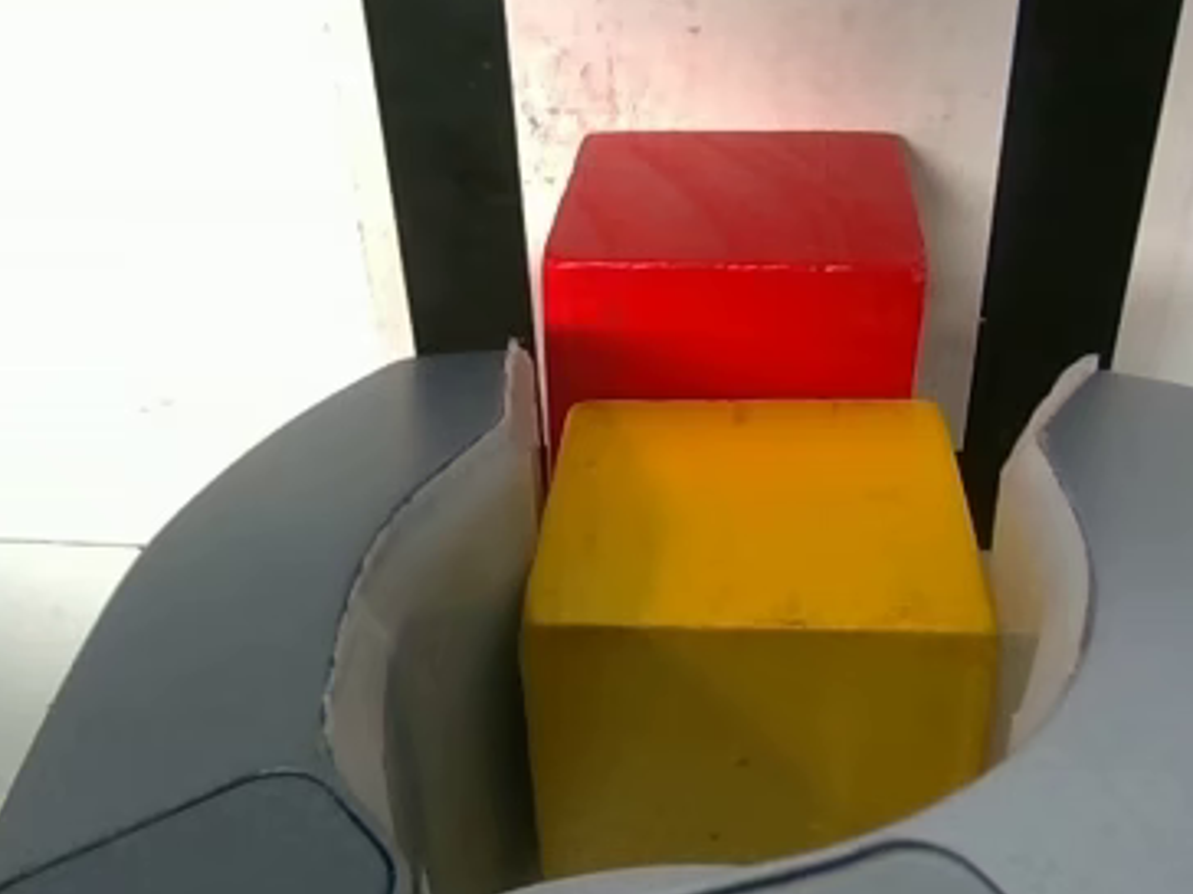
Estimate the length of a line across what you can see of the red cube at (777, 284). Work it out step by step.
Actual span ≈ 4.0 cm
Endpoints: (538, 298), (924, 277)
Apparent span = √((924 − 538)² + (298 − 277)²) = 387 px
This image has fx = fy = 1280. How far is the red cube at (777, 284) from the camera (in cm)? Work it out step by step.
Depth = focal length × actual span ÷ apparent span = 1280 × 4.0 ÷ 387 = 13.2 cm
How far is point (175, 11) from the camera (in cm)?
16.5
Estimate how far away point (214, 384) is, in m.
0.198
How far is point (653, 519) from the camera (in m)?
0.120
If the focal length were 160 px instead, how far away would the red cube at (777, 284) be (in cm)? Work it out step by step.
Depth = focal length × actual span ÷ apparent span = 160 × 4.0 ÷ 387 = 1.7 cm
